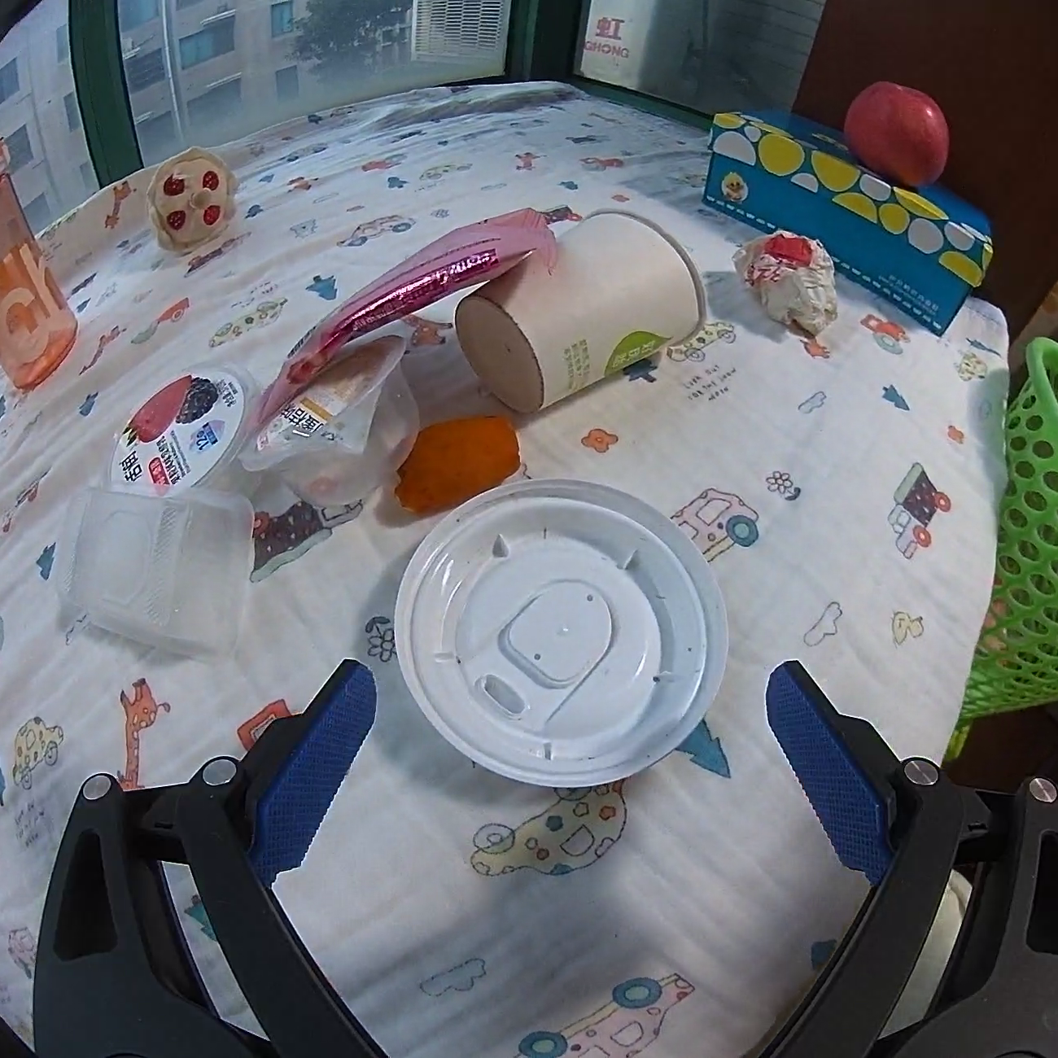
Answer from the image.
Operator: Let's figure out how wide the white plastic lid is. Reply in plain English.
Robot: The width of the white plastic lid is 98 millimetres.
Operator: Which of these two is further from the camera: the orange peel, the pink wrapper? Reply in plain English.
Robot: When the orange peel and the pink wrapper are compared by camera distance, the farther is the orange peel.
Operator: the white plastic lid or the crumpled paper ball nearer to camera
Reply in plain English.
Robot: Of the white plastic lid and the crumpled paper ball, the shallower in depth is the white plastic lid.
